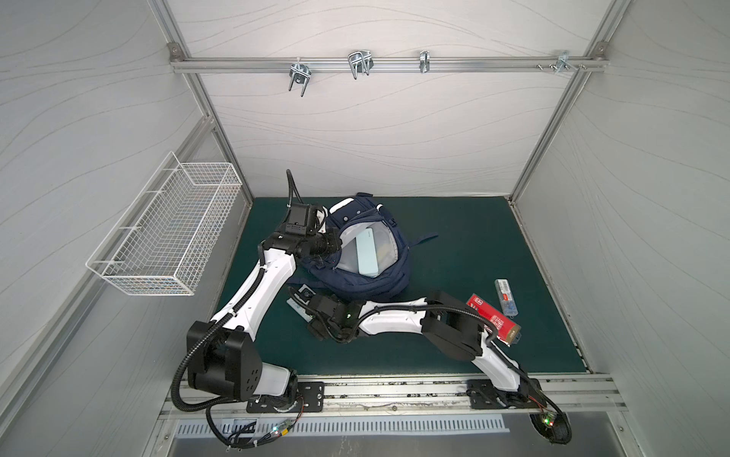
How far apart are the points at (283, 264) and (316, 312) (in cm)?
19.5
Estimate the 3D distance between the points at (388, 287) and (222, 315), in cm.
53.6
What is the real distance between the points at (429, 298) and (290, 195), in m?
0.384
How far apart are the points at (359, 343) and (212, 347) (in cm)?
31.4
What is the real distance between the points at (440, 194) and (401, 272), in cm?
50.0
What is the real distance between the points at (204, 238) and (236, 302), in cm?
26.8
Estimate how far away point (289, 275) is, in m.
0.571
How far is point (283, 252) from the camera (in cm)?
55.8
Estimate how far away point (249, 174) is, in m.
1.171
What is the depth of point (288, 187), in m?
0.648
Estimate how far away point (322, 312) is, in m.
0.682
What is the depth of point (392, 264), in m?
0.944
